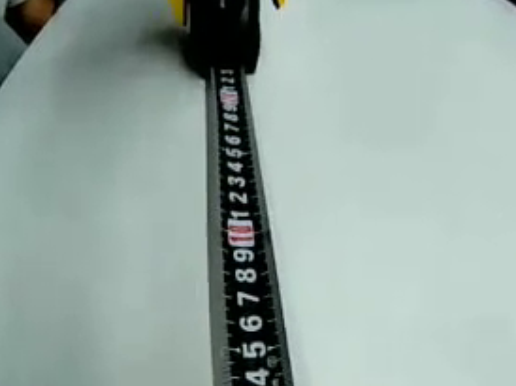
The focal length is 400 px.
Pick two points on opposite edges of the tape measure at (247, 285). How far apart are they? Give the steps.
Real size ≈ 2.5 cm
Endpoints: (213, 291), (276, 281)
Apparent size = √((276 − 213)² + (291 − 281)²) = 64 px
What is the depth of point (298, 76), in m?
0.243
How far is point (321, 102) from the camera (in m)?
0.227
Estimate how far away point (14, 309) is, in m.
0.154
